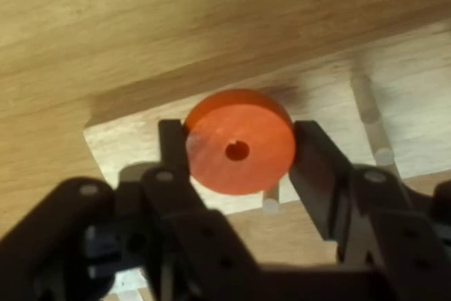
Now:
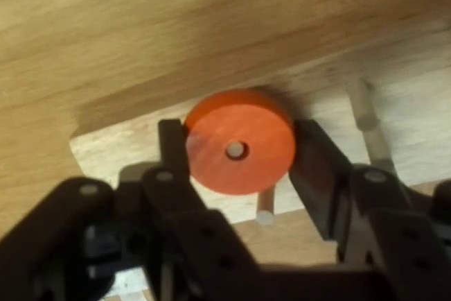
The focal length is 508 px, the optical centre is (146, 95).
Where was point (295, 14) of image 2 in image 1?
[282, 35]
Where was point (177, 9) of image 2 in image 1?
[173, 28]
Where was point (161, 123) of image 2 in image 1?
on the gripper
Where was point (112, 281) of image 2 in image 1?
on the gripper
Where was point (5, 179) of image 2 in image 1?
[10, 183]
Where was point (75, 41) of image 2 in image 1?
[78, 55]
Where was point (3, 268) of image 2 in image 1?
on the gripper
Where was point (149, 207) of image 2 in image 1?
on the gripper
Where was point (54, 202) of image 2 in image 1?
on the gripper
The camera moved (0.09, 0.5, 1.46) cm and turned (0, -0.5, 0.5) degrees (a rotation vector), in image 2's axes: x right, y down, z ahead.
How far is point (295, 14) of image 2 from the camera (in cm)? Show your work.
Same point in image 1: (282, 35)
Lens distortion: small
Corrected for the turn = (282, 35) rotated by (0, 0.5, -0.5) degrees = (286, 34)
Shift in y = 34 - 14 = 20 px
Pixels from centre = 34 - 95 = -61 px
Depth = (focal length * move down - pixels from centre * move ahead) / shift = (508 * 0.5 - (-61) * 1.46) / 20 = (254 - (-89.06)) / 20 = 343.06 / 20 = 17.2 cm
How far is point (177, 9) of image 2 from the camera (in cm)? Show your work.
Same point in image 1: (173, 28)
Lens distortion: small
Corrected for the turn = (173, 28) rotated by (0, 0.5, -0.5) degrees = (177, 28)
Shift in y = 28 - 9 = 19 px
Pixels from centre = 28 - 95 = -67 px
Depth = (focal length * move down - pixels from centre * move ahead) / shift = (508 * 0.5 - (-67) * 1.46) / 19 = (254 - (-97.82)) / 19 = 351.82 / 19 = 18.5 cm
